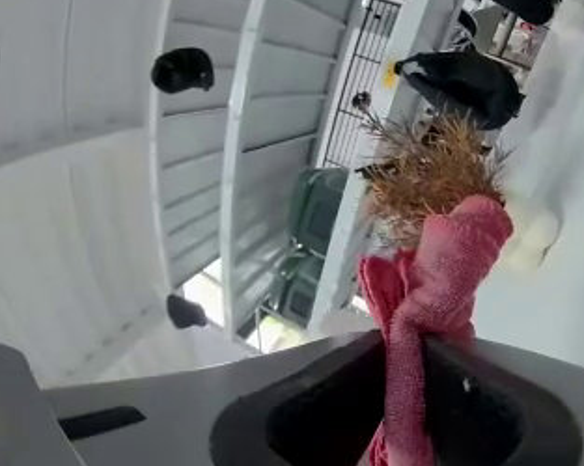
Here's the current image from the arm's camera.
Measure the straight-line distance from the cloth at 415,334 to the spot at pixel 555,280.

10.3 inches

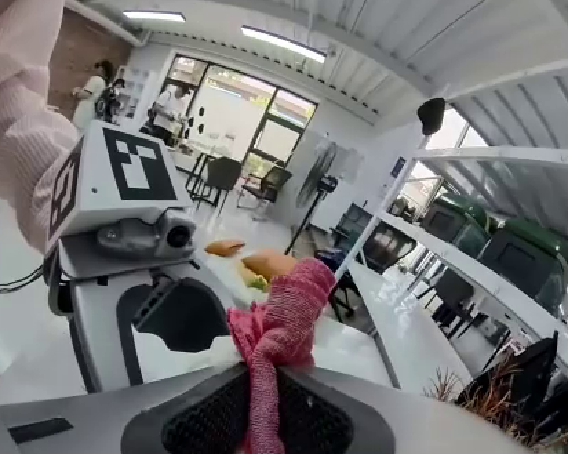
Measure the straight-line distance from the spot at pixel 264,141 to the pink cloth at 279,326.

183.6 inches

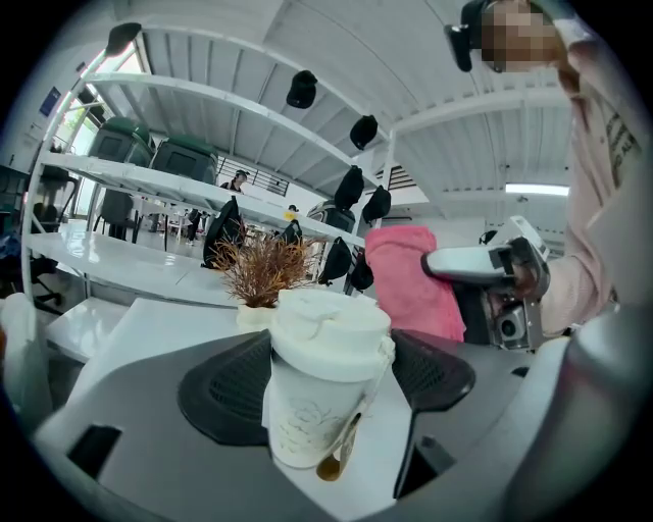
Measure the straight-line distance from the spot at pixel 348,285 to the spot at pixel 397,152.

85.9 inches

